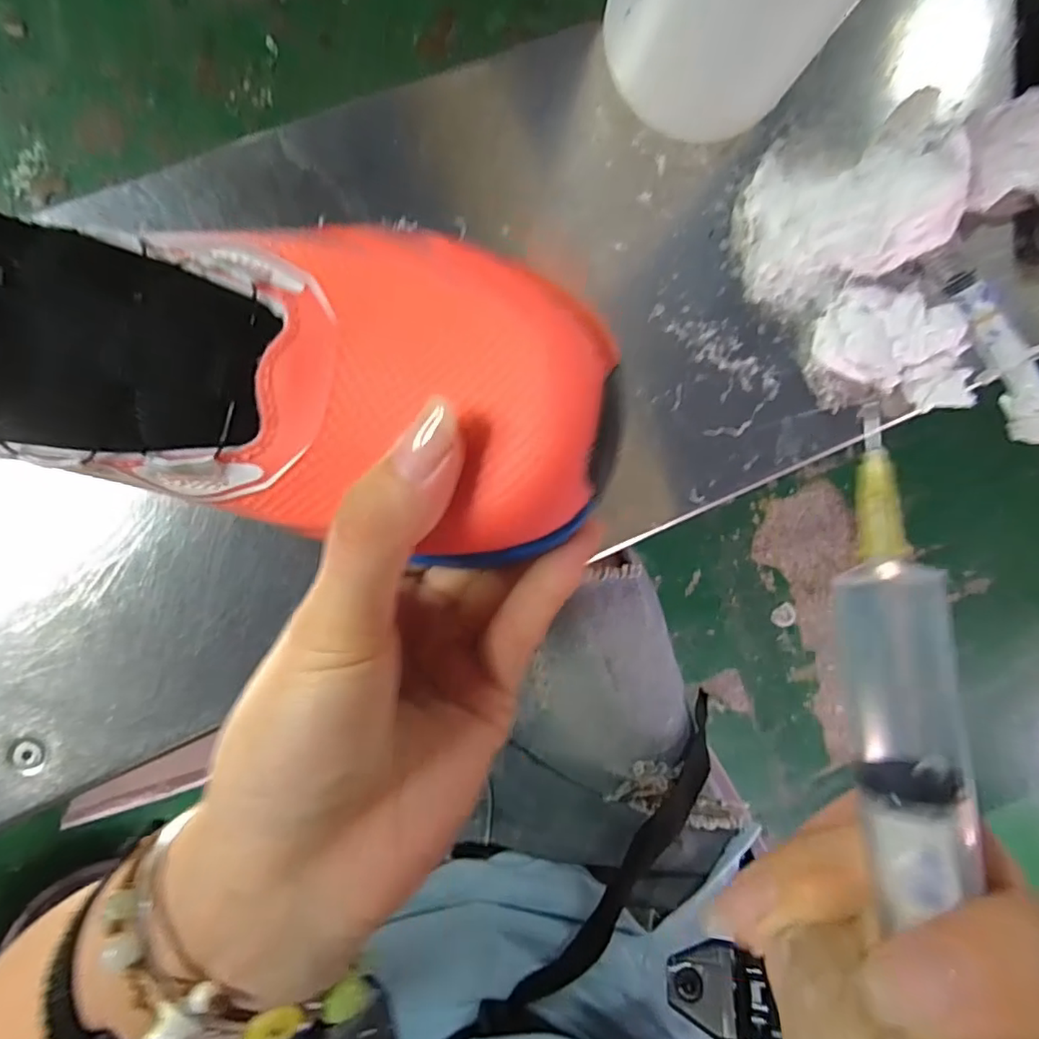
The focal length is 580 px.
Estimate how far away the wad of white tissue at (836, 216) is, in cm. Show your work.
Opposite edges: (731, 249), (970, 162)
True size ≈ 11.7 cm
Size in the image = √((970 - 731)² + (249 - 162)²) = 254 px
Distance = focal length × true size / size in the image = 580 × 11.7 / 254 = 26.7 cm
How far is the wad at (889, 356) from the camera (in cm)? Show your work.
Opposite edges: (808, 347), (971, 347)
True size ≈ 8.0 cm
Size in the image = 971 - 808 = 163 px
Distance = focal length × true size / size in the image = 580 × 8.0 / 163 = 28.5 cm
